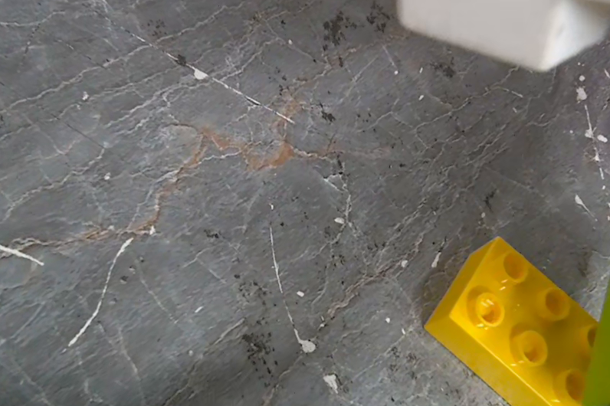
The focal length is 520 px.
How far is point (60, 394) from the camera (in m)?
0.138
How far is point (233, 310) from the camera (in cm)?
15.6
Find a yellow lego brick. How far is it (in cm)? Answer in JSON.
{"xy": [509, 323], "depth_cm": 15.4}
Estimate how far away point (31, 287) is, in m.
0.146
